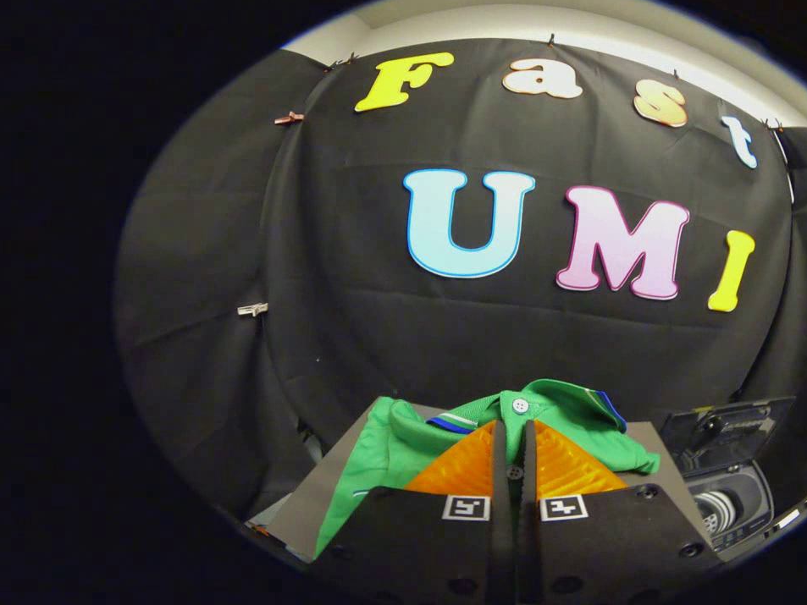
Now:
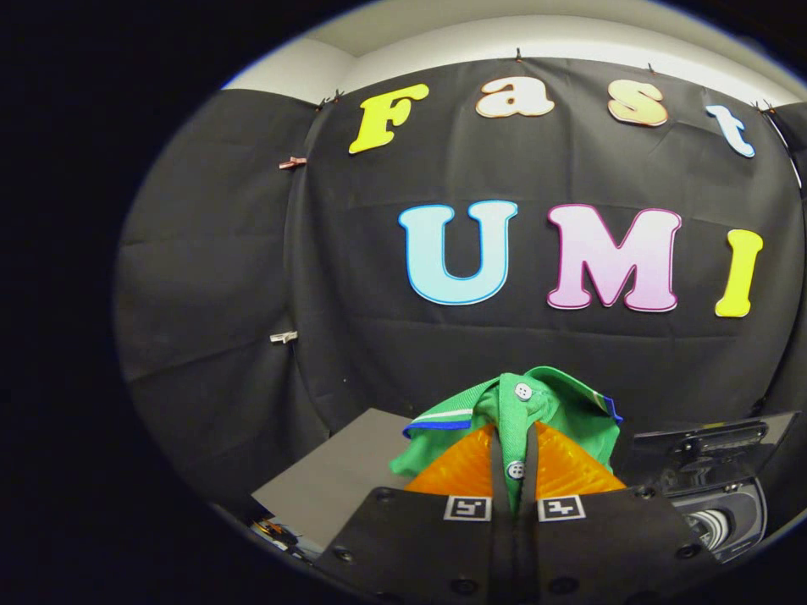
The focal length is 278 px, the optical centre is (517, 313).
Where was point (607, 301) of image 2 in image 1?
[614, 285]
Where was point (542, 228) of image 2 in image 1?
[558, 205]
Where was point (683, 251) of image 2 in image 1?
[688, 245]
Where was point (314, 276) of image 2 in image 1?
[294, 240]
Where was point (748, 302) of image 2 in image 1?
[735, 298]
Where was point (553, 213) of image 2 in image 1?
[571, 192]
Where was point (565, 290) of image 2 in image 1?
[575, 270]
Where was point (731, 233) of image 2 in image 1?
[729, 234]
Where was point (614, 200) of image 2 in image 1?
[630, 188]
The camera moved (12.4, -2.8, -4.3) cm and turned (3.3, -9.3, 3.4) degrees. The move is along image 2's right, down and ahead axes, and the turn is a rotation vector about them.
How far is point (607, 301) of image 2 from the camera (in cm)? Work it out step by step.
In image 1: (614, 285)
Lens distortion: small
Without the rotation = (614, 285) rotated by (-3.3, 9.3, -3.4) degrees = (666, 292)
Parallax in x = 666 - 607 = 59 px
Pixels from centre = 666 - 517 = 149 px
Depth = (focal length · move right - pixels from centre · move ahead) / parallax = (278 · 12.4 - 149 · (-4.3)) / 59 = (3447.2 - (-640.7)) / 59 = 4087.9 / 59 = 69.3 cm
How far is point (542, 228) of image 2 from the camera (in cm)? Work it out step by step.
In image 1: (558, 205)
Lens distortion: too large to triangulate
Depth ≈ 66.8 cm
